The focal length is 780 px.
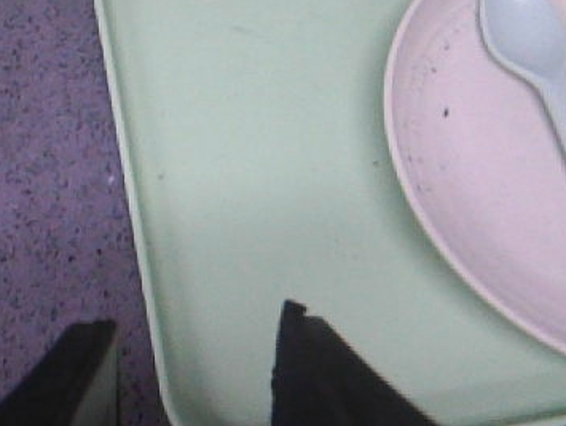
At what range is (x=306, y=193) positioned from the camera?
309 millimetres

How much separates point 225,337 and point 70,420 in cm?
19.8

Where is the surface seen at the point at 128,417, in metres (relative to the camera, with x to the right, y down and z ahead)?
(-0.053, 0.070, 0.267)

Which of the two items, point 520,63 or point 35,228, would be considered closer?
point 35,228

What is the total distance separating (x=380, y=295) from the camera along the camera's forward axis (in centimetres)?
29.8

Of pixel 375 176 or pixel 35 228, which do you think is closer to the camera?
pixel 35 228

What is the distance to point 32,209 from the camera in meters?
0.288

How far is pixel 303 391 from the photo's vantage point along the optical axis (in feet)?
0.344

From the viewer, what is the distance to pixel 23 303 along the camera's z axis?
0.900ft

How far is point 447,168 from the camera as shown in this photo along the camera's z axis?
319mm

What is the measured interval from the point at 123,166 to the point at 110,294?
5.2 centimetres

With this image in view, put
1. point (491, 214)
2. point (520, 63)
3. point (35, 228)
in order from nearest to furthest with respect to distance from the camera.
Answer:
point (35, 228) → point (491, 214) → point (520, 63)

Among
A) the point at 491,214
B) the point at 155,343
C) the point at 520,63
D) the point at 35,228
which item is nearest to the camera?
the point at 155,343

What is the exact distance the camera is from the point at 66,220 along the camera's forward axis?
289 millimetres

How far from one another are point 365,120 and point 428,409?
0.115 meters

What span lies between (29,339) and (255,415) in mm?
84

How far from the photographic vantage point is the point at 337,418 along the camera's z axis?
9.0 cm

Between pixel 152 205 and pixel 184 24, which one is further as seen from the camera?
pixel 184 24

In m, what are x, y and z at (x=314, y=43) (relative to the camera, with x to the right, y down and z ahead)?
(0.014, -0.072, 0.336)

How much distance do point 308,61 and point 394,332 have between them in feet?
0.387

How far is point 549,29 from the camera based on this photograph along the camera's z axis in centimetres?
34.1

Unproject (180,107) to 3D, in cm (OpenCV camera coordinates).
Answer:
(-4.1, -4.3, 31.4)

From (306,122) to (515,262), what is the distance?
0.095 metres
